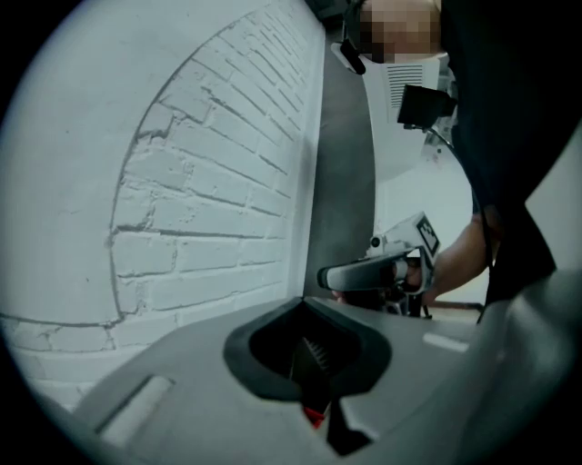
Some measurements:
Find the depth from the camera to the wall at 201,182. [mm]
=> 198mm.
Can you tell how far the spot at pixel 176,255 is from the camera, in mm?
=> 173mm.
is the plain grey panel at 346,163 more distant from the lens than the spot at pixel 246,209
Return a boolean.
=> True
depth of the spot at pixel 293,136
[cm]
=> 39.4cm.
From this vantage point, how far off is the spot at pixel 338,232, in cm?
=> 41.8cm.
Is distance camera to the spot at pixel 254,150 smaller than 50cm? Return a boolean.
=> True
